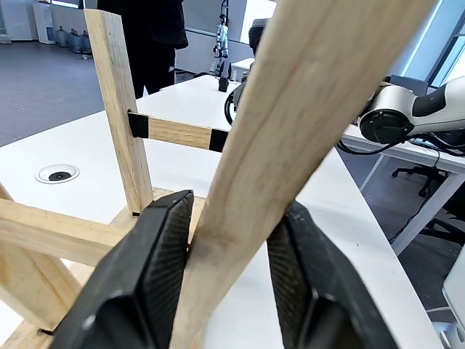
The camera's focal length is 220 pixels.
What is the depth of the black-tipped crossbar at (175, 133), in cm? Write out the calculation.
Actual span ≈ 2.2 cm
Endpoints: (174, 143), (178, 122)
Span in pixels = √((178 - 174)² + (143 - 122)²) = 21 px
Depth = focal length · actual span / span in pixels = 220 · 2.2 / 21 = 23.0 cm
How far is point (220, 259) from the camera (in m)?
0.084
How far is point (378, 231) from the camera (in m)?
0.391
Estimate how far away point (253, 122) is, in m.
0.058
